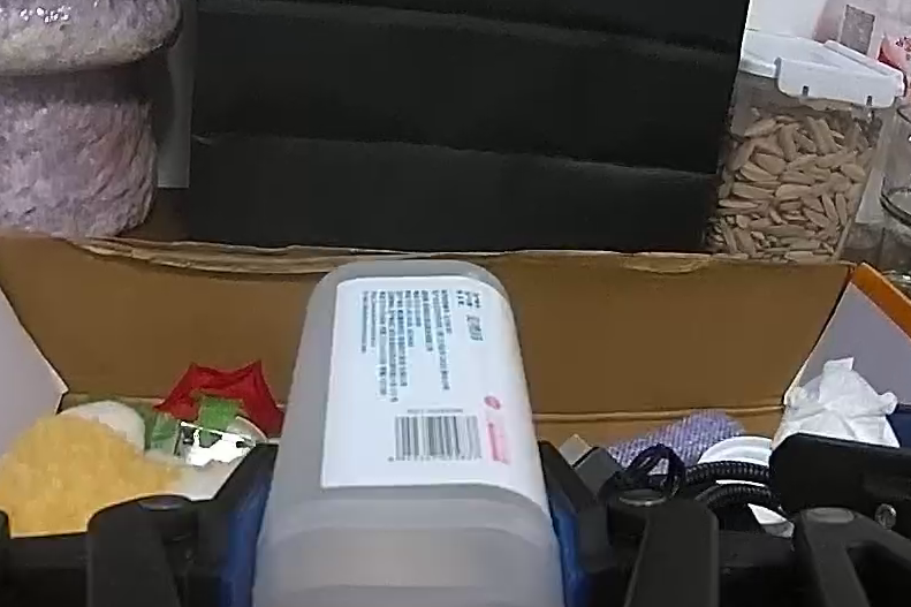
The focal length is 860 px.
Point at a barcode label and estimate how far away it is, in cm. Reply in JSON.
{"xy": [422, 438], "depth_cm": 11.5}
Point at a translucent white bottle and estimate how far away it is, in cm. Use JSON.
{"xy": [895, 17], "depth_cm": 45.4}
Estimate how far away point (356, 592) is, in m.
0.10
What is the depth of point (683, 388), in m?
0.32
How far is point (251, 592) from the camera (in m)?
0.10
